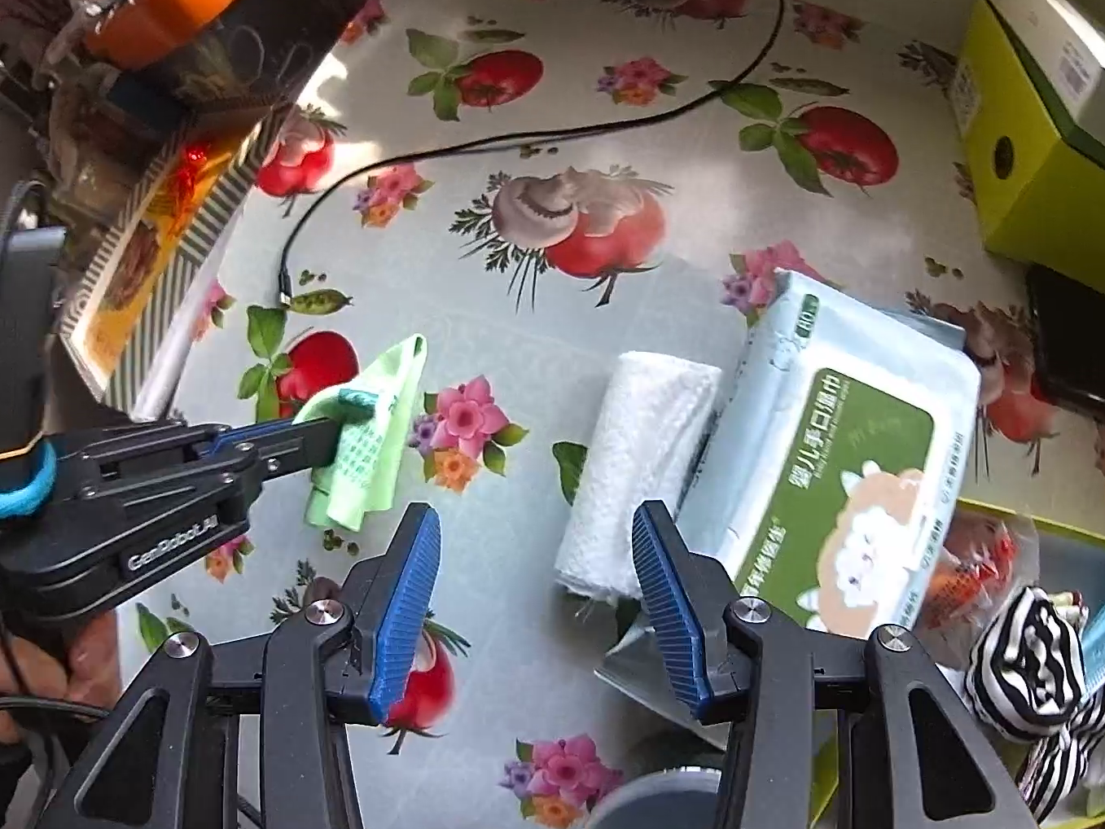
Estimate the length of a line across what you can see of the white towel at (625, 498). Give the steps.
True size ≈ 10.1 cm
Opposite edges: (592, 598), (673, 357)
Size in the image = sqrt((673 - 592)^2 + (598 - 357)^2) = 254 px
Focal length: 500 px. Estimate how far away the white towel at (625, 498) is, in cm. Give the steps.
Distance from the camera = focal length * true size / size in the image = 500 * 10.1 / 254 = 19.9 cm
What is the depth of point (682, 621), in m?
0.079
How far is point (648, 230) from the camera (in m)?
0.247
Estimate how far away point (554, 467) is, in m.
0.224
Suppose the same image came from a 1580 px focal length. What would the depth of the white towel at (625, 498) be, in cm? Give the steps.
Distance from the camera = focal length * true size / size in the image = 1580 * 10.1 / 254 = 62.8 cm
